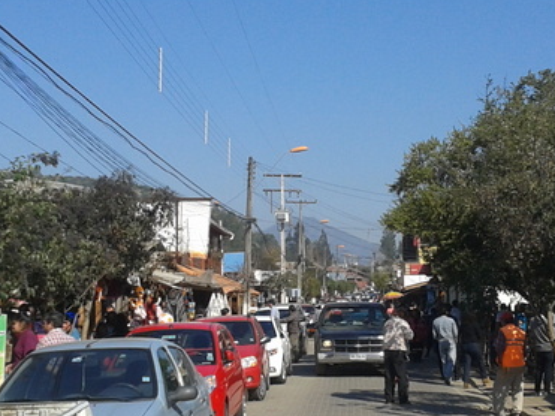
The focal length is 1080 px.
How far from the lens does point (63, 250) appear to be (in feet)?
62.7

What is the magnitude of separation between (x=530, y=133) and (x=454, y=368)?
6.00 metres

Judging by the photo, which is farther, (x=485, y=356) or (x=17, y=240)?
(x=485, y=356)

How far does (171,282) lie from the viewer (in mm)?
32920

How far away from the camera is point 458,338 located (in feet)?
90.7

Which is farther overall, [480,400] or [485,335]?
[485,335]

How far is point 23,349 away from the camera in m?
15.1

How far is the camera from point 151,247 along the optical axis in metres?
24.6

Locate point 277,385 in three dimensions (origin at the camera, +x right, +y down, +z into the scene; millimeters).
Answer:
(0, 4322, 26291)

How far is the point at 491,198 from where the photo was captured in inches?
809

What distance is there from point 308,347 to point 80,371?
124 ft

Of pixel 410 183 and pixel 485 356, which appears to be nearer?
pixel 485 356

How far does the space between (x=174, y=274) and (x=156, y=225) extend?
10.6 m

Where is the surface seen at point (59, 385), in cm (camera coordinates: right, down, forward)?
(-205, 167, 1014)

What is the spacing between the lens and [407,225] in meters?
41.3

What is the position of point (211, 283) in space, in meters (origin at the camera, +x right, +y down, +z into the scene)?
(-2.42, 2.78, 39.76)

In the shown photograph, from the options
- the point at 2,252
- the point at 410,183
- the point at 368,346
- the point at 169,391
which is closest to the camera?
the point at 169,391

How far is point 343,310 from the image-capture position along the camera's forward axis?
30.5 metres

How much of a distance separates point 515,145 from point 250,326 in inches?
305

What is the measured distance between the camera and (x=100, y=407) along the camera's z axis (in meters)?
9.57

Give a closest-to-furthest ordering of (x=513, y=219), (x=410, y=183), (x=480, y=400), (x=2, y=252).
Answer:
(x=2, y=252), (x=513, y=219), (x=480, y=400), (x=410, y=183)

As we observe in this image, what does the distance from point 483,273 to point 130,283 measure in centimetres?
830

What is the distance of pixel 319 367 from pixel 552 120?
9.23m
